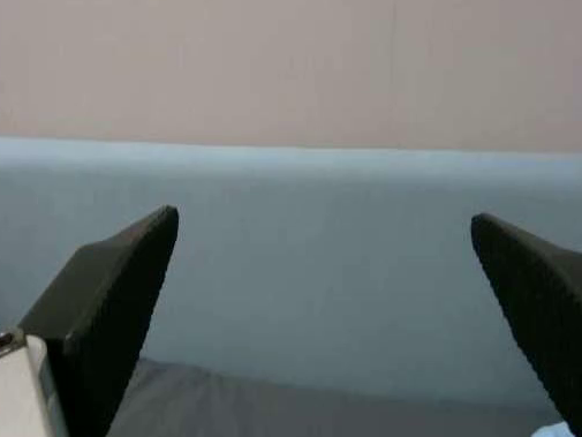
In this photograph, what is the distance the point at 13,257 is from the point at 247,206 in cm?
37.5

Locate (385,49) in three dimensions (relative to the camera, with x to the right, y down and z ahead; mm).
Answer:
(128, -172, 506)

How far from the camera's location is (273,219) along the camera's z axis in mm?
458

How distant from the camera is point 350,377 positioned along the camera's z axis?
1.546ft

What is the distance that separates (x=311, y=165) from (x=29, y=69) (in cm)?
50.6

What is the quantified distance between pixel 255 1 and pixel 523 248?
0.506m

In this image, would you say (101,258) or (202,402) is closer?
(101,258)

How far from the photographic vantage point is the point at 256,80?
547 mm

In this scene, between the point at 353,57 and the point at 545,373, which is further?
the point at 353,57

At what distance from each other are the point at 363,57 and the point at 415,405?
34.8 cm

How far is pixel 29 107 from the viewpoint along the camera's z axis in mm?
632

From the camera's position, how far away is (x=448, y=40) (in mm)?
490

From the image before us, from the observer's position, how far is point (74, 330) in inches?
2.92

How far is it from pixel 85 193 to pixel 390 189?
404mm

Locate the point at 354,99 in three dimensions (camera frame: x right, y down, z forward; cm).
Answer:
(8.9, -12.5, 52.5)

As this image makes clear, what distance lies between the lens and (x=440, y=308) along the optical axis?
0.429m

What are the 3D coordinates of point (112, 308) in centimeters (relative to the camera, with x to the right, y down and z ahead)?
(-4.1, 1.6, 8.6)

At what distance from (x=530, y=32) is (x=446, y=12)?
10.6cm

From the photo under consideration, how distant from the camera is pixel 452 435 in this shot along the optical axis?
0.429 m

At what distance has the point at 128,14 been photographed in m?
0.570
